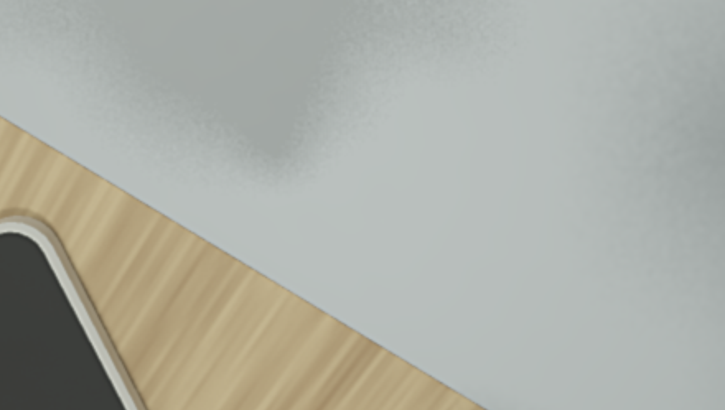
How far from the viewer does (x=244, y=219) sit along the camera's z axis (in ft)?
0.809

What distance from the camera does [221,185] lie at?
244 millimetres

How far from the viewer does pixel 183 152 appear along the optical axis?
0.789ft

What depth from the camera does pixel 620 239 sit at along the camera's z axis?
249 millimetres

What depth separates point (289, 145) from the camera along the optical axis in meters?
0.240

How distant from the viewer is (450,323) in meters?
0.257
